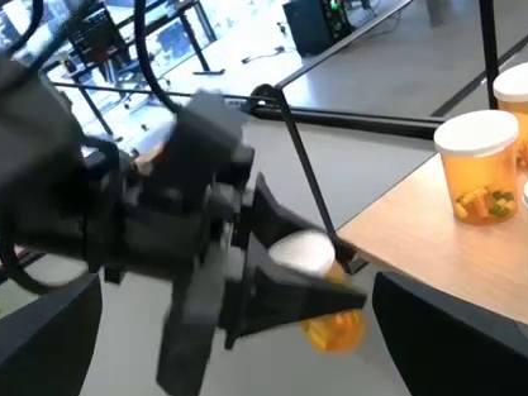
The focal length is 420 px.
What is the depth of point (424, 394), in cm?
9.1
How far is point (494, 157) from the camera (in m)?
0.250
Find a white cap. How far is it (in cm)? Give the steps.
Position in the image: (304, 253)
Endpoints: (279, 241), (335, 260)
Size in pixels = √((335 - 279)² + (260 - 241)²) = 59 px
Physical size ≈ 3.6 cm
Depth = focal length · physical size / size in pixels = 420 · 3.6 / 59 = 25.6 cm
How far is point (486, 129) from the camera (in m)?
0.257
